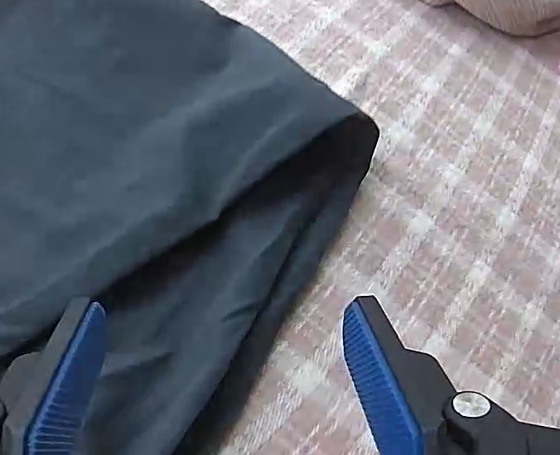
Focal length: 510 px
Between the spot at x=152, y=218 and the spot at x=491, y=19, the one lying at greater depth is the spot at x=491, y=19.
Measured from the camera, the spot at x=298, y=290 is 9in away.
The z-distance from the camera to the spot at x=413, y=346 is 9in.
